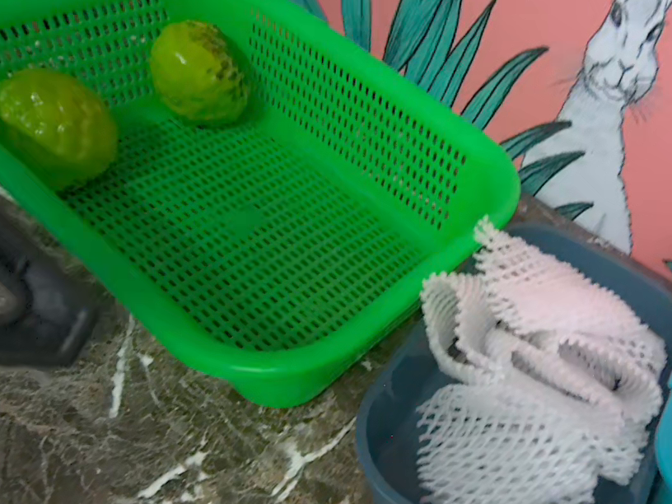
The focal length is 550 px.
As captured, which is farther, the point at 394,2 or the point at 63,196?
the point at 394,2

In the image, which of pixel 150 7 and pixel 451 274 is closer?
pixel 451 274

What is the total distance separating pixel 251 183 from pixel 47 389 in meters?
0.210

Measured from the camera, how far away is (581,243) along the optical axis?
394 millimetres

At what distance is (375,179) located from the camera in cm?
50.7

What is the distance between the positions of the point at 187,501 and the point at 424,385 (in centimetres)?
15.1

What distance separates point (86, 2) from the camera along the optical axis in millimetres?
517

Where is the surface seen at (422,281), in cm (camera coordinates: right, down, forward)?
(5.1, 1.6, 31.9)

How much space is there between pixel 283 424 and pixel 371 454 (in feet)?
0.273

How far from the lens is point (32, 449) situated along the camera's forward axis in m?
0.364

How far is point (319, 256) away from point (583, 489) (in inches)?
10.56

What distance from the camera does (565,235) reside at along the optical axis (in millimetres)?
398

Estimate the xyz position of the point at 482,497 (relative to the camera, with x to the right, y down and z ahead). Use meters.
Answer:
(0.080, 0.127, 0.286)

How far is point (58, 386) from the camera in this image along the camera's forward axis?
39.2 centimetres

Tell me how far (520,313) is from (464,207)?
156mm

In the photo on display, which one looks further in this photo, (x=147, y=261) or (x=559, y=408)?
(x=147, y=261)

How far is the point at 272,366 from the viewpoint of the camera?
0.933ft

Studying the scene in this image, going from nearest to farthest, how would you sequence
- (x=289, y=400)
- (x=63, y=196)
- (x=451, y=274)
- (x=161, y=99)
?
(x=451, y=274), (x=289, y=400), (x=63, y=196), (x=161, y=99)

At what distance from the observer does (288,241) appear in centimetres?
47.3

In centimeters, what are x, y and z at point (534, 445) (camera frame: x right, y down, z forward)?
(10.9, 10.0, 28.4)

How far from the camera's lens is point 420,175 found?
18.44 inches

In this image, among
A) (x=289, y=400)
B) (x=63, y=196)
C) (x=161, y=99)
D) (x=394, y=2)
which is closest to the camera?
(x=289, y=400)

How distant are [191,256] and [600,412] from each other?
31.7 centimetres
